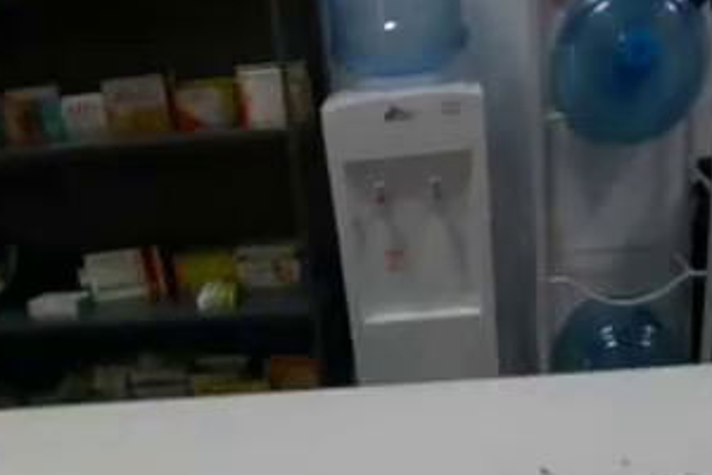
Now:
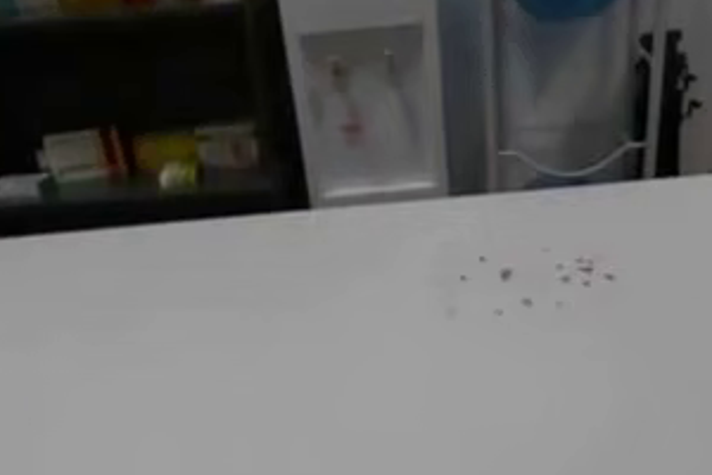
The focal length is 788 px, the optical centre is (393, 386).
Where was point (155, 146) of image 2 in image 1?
[195, 265]
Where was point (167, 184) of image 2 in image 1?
[205, 305]
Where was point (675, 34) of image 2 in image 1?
out of view
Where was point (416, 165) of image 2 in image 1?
[462, 290]
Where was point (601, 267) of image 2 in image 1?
out of view
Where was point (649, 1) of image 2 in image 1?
[707, 125]
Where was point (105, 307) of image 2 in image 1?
out of view
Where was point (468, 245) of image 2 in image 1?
[527, 450]
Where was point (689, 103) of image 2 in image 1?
out of view
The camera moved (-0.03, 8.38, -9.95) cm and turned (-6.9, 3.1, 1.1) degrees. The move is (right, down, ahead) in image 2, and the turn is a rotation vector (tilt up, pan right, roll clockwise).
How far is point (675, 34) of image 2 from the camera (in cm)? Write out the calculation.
Match in image 1: out of view, so can't triangulate
Estimated depth ≈ 169.5 cm
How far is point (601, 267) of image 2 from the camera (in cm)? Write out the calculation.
Match in image 1: out of view, so can't triangulate
Estimated depth ≈ 53.7 cm
